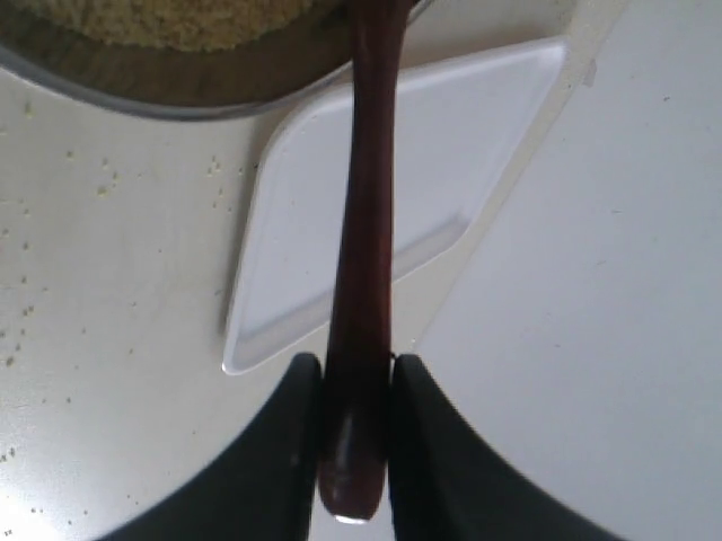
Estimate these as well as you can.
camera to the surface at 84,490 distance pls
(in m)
0.311
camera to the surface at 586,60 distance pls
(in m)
0.448
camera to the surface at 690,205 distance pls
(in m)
0.439
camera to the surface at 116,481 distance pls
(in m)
0.333
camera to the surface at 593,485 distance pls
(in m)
0.565
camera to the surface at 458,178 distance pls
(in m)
0.411
